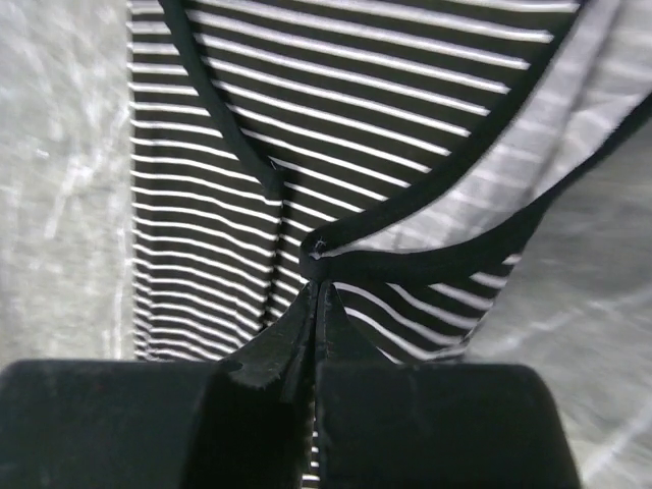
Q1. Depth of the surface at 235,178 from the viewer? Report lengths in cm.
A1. It's 21.2 cm away.

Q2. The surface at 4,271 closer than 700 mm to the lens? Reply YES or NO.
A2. YES

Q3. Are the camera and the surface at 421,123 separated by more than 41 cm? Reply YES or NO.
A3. NO

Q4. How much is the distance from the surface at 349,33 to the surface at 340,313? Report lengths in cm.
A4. approx 12.3 cm

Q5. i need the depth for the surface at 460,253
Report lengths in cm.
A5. Roughly 16.9 cm.

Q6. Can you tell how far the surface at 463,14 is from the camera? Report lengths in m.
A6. I'd estimate 0.150 m.

